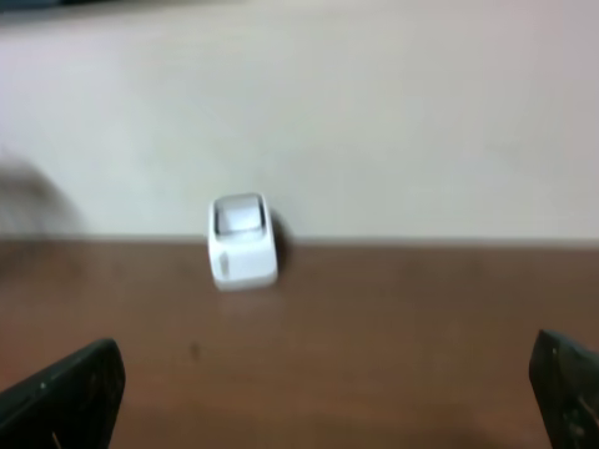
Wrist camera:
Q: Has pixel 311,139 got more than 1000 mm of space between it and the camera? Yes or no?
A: No
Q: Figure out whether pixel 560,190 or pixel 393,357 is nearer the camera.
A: Pixel 393,357
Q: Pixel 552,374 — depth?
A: About 83 mm
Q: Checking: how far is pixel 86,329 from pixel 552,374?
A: About 529 mm
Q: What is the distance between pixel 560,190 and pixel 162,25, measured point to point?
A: About 602 mm
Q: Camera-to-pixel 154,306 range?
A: About 535 mm
